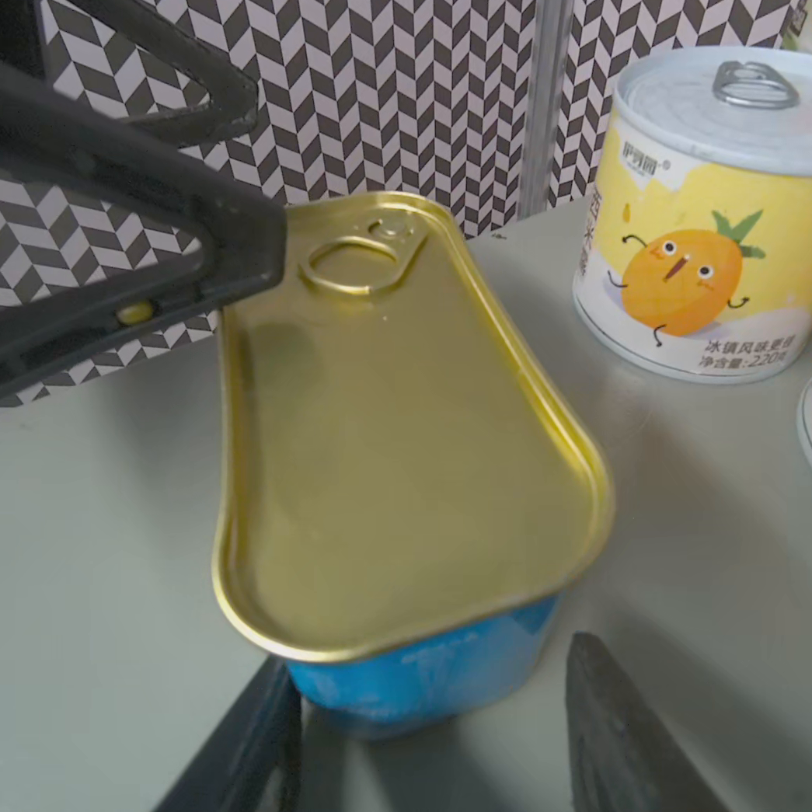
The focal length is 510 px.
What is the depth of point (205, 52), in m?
0.158
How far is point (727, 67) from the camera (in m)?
0.158
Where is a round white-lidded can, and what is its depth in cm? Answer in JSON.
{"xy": [760, 149], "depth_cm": 12.4}
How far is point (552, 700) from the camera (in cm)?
10.4
